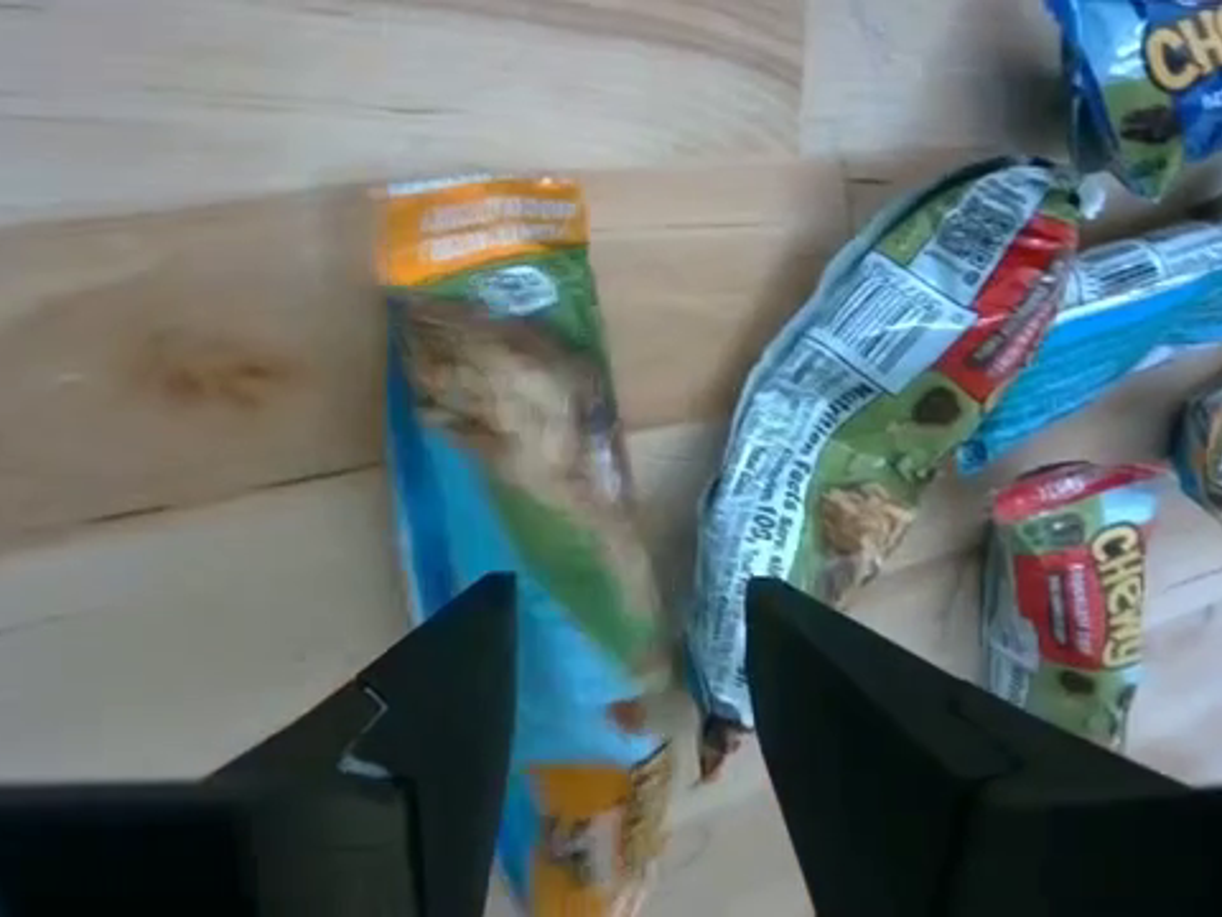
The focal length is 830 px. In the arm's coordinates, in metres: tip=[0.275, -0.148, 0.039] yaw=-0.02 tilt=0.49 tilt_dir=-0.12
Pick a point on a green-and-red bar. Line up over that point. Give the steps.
Green-and-red bar: at (856, 436)
Going straight down, the gripper lands at: (593, 575)
Gap right in the image ≈ 0.058 m
Gap up in the image ≈ 0.008 m
Image right, in the arm's axes = (cos(yaw), sin(yaw)) = (cos(-0.02), sin(-0.02)) = (1.000, -0.020)
Image up, in the arm's axes = (-sin(yaw), cos(yaw)) = (0.020, 1.000)
Move = gap right × image right + gap up × image up = 0.058 × (1.000, -0.020) + 0.008 × (0.020, 1.000) = (0.058, 0.007) m
Goal = tip + move = (0.275, -0.148) + (0.058, 0.007) = (0.333, -0.141) m
Length of the move = √(0.058² + 0.007²) = 0.058 m
Lined up before moving (within 0.02 m)? 0.058 ≥ 0.02, so no
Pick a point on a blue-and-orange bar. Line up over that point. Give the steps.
Blue-and-orange bar: at (500, 436)
Going straight down, the gripper lands at: (593, 575)
Gap right in the image ≈ -0.010 m
Gap up in the image ≈ 0.020 m
Image right, in the arm's axes = (cos(yaw), sin(yaw)) = (cos(-0.02), sin(-0.02)) = (1.000, -0.020)
Image up, in the arm's axes = (-sin(yaw), cos(yaw)) = (0.020, 1.000)
Move = gap right × image right + gap up × image up = -0.010 × (1.000, -0.020) + 0.020 × (0.020, 1.000) = (-0.010, 0.020) m
Goal = tip + move = (0.275, -0.148) + (-0.010, 0.020) = (0.265, -0.128) m
Length of the move = √((-0.010)² + 0.020²) = 0.022 m
Lined up before moving (within 0.02 m)? 0.022 ≥ 0.02, so no
